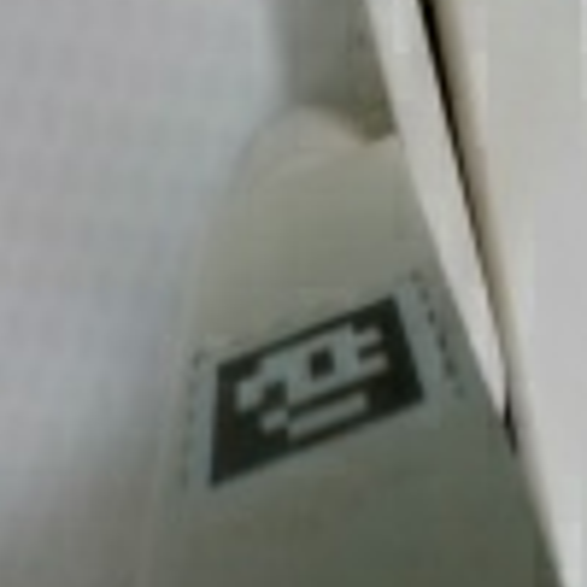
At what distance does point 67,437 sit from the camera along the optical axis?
175 mm

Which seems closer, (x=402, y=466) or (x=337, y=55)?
(x=402, y=466)

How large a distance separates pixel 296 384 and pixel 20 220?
9.1 centimetres

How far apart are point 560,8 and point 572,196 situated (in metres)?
0.016

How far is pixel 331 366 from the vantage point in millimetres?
93

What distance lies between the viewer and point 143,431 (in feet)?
0.576

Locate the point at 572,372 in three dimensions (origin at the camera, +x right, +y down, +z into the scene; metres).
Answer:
(0.044, 0.007, 0.149)

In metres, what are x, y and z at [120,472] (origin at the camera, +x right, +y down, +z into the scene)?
(-0.033, 0.019, 0.177)

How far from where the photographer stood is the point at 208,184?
0.169 m

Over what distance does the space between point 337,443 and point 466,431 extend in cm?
1.2

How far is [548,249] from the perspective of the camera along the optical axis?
0.145 meters

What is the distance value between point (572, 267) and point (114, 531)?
89mm

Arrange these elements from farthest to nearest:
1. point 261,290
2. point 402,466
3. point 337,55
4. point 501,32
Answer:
point 337,55, point 501,32, point 261,290, point 402,466

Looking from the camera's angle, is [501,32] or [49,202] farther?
[49,202]

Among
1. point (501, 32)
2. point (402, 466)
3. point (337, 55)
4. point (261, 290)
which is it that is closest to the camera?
point (402, 466)

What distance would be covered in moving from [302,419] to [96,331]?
0.092 m

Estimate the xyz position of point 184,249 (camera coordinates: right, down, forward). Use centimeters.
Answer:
(-2.0, -0.5, 17.0)

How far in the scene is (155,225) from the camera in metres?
0.170

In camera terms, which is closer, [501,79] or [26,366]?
[501,79]

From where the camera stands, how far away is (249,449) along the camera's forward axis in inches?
3.43

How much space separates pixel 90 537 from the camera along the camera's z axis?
0.178 meters

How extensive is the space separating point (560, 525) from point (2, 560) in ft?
0.341

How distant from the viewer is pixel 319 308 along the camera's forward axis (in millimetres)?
93
